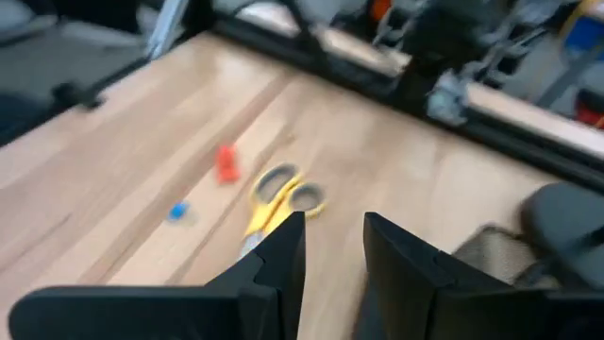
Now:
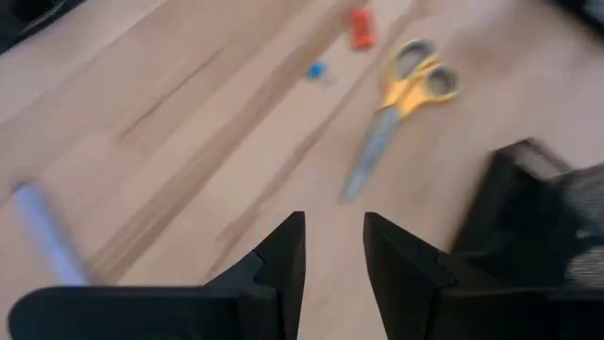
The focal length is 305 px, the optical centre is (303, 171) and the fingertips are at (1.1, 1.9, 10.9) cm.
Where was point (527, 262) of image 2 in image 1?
out of view
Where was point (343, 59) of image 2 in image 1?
[207, 194]
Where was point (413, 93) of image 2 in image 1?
[278, 214]
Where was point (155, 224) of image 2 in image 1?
out of view
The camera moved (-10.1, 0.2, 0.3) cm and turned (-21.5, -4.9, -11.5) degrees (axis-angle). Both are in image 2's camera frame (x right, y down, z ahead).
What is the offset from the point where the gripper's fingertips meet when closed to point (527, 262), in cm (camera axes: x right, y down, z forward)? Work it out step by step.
In image 1: out of view, so can't triangulate
Estimated depth ≈ 26.2 cm
Right of the camera ≈ 19.5 cm
Down from the camera ≈ 7.9 cm
From the fingertips = (right, down, depth) - fingertips = (19.5, 7.9, 26.2) - (1.1, 1.9, 10.9) = (18.4, 6.0, 15.3) cm
Between the fingers? no
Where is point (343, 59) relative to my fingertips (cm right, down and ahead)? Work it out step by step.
In image 1: (207, 194)
Lens distortion: small
Without the rotation = (207, 194) rotated by (21.5, 4.9, 11.5) degrees = (240, 60)
Disparity in x = 240 - 343 = -103 px
Pixels from centre = 240 - 303 = -63 px
Depth = (focal length * move right - pixels from centre * move ahead) / disparity = (305 * (-10.1) - (-63) * 0.3) / (-103) = (-3080.5 - (-18.9)) / (-103) = -3061.6 / (-103) = 29.7 cm
Right of the camera = (x - centre x) * depth / focal length = (343 - 303) * 29.7 / 305 = 3.9 cm
Down from the camera = (y - centre y) * depth / focal length = (59 - 171) * 29.7 / 305 = -10.9 cm
From the fingertips = (right, down, depth) - fingertips = (3.9, -10.9, 29.7) - (1.1, 1.9, 10.9) = (2.8, -12.8, 18.8) cm
Between the fingers? no
